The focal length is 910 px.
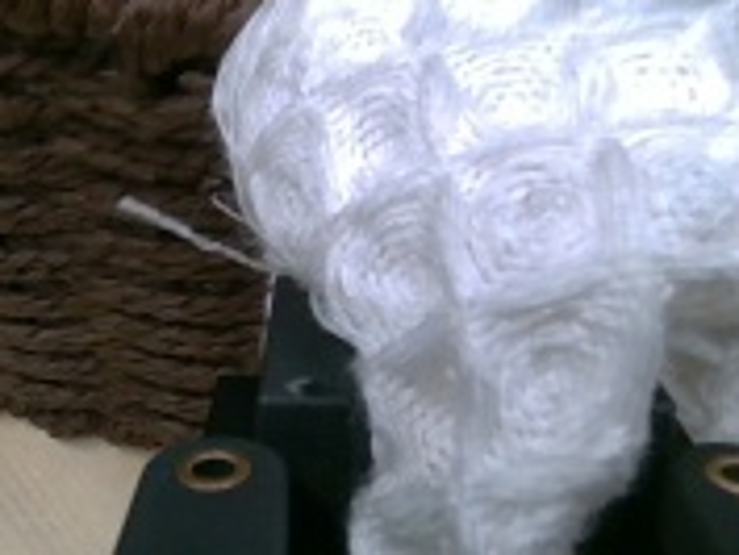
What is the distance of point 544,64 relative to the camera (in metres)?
0.07

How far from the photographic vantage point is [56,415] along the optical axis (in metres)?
0.18

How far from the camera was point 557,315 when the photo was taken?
0.07 meters

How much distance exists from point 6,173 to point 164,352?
48mm

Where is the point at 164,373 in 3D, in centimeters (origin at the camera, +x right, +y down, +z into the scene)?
(-3.7, 1.7, 16.3)

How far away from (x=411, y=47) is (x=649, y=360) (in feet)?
0.10

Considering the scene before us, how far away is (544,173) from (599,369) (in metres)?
0.01

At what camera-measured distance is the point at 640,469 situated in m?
0.07

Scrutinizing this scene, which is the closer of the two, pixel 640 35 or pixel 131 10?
pixel 640 35

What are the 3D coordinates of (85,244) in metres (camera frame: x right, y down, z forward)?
(-0.042, -0.005, 0.133)

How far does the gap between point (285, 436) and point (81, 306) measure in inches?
3.23

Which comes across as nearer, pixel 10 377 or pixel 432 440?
pixel 432 440

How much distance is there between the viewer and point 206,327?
0.15 m

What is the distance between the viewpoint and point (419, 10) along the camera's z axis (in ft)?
0.23

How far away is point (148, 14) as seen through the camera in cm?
9.6

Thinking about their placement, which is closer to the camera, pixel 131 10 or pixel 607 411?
pixel 607 411

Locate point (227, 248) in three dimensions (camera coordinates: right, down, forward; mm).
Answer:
(-20, -4, 130)

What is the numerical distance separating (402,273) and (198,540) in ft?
0.08

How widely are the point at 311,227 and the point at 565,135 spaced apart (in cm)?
2.1

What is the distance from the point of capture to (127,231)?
0.13 meters

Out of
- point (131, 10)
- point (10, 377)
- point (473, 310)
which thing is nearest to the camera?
point (473, 310)

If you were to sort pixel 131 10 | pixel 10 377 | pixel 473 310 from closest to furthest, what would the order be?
pixel 473 310 → pixel 131 10 → pixel 10 377

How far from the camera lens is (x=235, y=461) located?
0.07 metres
